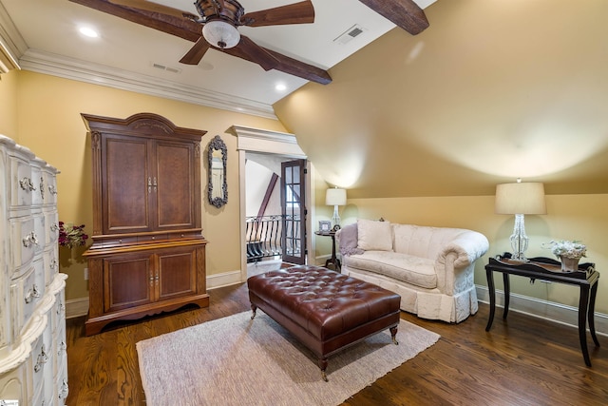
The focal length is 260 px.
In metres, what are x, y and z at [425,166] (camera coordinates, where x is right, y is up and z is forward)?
(1.66, 0.49, 3.59)

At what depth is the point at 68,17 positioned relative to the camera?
2.29m

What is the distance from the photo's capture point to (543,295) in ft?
9.46

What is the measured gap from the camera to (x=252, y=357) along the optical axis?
2221 millimetres

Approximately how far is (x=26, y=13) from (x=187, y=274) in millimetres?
2809

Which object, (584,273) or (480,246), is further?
(480,246)

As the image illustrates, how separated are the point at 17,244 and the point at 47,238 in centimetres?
61

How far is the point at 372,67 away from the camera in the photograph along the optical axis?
2951mm

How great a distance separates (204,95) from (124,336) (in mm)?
3180

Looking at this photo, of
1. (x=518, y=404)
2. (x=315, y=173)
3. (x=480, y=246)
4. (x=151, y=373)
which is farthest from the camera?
(x=315, y=173)

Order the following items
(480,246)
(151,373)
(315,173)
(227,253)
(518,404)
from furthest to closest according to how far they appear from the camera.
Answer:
(315,173), (227,253), (480,246), (151,373), (518,404)

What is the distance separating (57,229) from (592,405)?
11.8 feet

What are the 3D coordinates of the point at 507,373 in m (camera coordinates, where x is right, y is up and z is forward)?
(1.54, -1.28, 1.98)

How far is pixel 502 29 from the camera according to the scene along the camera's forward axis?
2.08 metres

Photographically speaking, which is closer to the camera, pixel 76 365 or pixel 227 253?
pixel 76 365

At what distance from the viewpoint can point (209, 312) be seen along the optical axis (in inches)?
123

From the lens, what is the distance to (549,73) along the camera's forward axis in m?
2.11

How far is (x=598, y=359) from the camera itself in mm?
2096

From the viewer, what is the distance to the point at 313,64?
315 cm

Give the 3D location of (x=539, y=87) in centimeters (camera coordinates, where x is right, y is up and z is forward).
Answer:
(198, 98, 221)

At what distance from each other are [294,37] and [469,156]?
238 cm

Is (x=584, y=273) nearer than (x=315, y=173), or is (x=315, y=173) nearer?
(x=584, y=273)

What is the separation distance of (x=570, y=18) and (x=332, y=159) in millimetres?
3190
